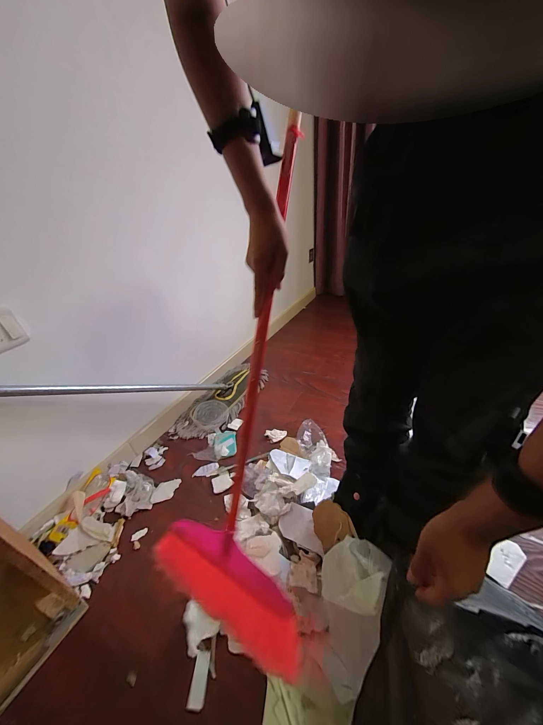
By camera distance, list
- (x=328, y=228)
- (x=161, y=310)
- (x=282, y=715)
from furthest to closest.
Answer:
1. (x=328, y=228)
2. (x=161, y=310)
3. (x=282, y=715)

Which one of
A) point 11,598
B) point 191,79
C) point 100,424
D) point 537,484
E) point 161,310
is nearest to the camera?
point 537,484

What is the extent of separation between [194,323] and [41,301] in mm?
517

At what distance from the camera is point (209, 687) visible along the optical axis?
1.547ft

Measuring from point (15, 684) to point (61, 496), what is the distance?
0.343 metres

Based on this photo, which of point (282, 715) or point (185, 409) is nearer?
point (282, 715)

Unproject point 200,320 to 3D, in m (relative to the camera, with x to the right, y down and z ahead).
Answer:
(-0.300, -0.178, 1.105)

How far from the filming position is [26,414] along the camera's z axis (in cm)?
58.3

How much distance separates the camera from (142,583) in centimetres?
61.6

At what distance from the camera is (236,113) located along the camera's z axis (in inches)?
13.69

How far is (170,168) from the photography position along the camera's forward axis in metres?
0.922

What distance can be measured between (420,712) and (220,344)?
3.504 feet

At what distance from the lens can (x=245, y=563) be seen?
1.489 feet

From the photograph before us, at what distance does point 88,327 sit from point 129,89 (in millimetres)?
705

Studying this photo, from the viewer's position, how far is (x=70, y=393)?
683 millimetres

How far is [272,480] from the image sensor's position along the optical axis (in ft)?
2.449

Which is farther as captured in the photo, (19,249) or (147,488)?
(147,488)

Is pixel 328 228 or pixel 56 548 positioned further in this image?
pixel 328 228

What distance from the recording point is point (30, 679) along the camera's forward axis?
0.493 meters

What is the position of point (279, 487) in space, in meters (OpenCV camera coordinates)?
(0.023, 0.346, 0.725)

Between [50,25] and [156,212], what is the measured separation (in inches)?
16.55

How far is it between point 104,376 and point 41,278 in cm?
28.7

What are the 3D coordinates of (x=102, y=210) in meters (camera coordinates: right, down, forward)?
(-0.508, -0.457, 0.789)
